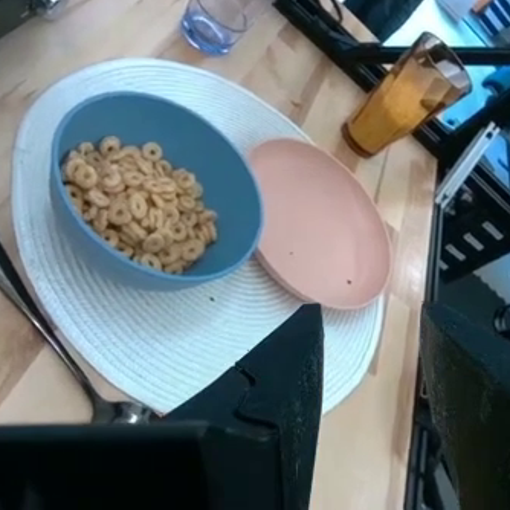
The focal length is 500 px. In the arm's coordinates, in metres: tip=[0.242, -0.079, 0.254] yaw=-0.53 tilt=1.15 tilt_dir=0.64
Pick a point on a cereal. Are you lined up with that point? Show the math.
Cereal: pixel (133, 197)
Spot straight below the gripper: (30, 493)
Offset right in the image ≈ -0.006 m, ignoring height (the point only appears right of the landing spot because of the viewpoint)
Offset up in the image ≈ 0.181 m
Image right, in the arm's axes = (cos(yaw), sin(yaw)) = (cos(-0.53), sin(-0.53)) = (0.863, -0.506)
Image up, in the arm's axes = (-sin(yaw), cos(yaw)) = (0.506, 0.863)
Move = offset right × image right + offset up × image up = -0.006 × (0.863, -0.506) + 0.181 × (0.506, 0.863) = (0.086, 0.159) m
New position = tip + move = (0.242, -0.079) + (0.086, 0.159) = (0.328, 0.080) m
Distance to move = √(0.086² + 0.159²) = 0.181 m
Lined up (within 0.02 m)? 0.181 ≥ 0.02, so no
